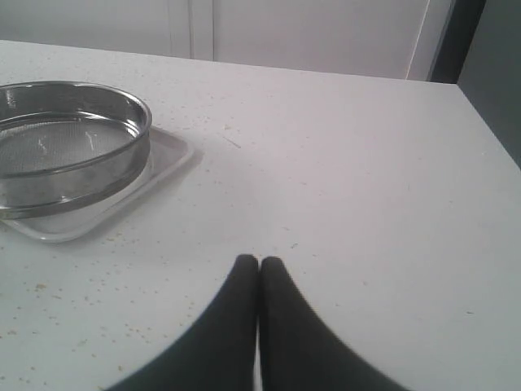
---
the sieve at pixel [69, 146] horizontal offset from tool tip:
left: 0.209m
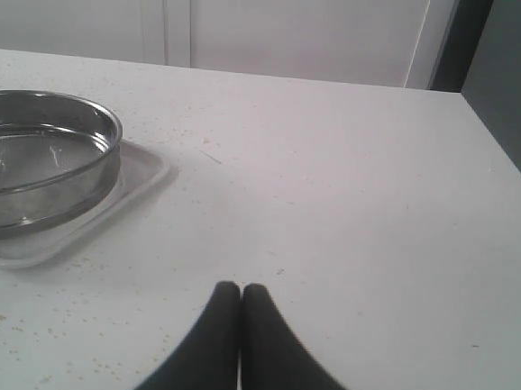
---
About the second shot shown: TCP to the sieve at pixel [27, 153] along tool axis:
0.352m
